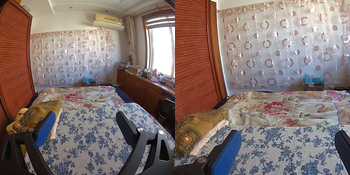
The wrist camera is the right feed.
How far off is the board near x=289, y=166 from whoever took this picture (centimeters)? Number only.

36.2

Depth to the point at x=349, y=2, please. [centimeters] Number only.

154.4

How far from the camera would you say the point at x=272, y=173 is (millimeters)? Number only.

346

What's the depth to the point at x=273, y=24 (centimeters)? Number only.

202.5

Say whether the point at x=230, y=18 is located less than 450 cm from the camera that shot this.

yes

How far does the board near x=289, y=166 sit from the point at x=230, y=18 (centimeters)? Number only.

238.7

